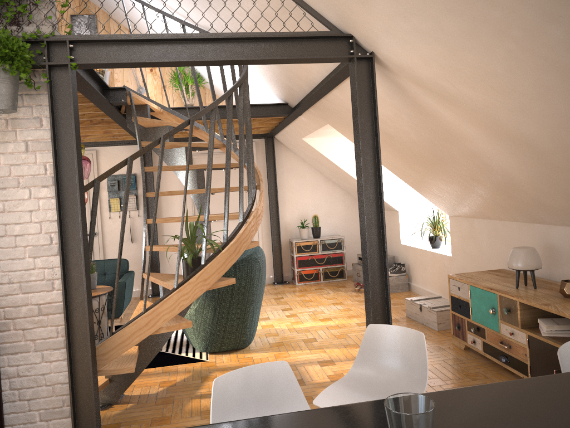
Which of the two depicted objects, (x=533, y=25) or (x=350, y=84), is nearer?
(x=533, y=25)

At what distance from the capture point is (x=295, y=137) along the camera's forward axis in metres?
6.98

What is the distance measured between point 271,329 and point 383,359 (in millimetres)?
3270

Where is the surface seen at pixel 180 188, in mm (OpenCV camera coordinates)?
(-1656, -78, 7782)

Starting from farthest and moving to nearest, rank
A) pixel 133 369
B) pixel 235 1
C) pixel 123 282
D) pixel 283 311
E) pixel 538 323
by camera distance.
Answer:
pixel 283 311, pixel 123 282, pixel 235 1, pixel 538 323, pixel 133 369

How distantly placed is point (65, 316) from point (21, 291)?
1.05 ft

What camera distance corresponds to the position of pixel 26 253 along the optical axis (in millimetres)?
2995

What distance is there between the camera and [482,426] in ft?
3.90

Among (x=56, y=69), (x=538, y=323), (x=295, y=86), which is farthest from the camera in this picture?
(x=295, y=86)

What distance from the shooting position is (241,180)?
391 cm

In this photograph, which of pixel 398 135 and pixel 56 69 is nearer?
pixel 56 69

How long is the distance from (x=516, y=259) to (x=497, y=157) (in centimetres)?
82

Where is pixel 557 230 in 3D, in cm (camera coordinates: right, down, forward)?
(216, 30, 392)

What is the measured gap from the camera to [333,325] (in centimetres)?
535

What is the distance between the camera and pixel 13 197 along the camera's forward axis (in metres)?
2.98

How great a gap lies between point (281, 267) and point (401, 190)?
2.29 m

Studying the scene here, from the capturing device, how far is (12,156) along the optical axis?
9.78ft

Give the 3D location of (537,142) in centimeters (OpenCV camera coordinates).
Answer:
(153, -30, 298)

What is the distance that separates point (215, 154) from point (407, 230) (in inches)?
125

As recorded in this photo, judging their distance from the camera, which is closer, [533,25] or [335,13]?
[533,25]

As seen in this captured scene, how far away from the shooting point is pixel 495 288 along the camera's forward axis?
12.6 feet

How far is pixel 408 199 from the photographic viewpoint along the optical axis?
709 centimetres

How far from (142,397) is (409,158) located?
10.2 ft
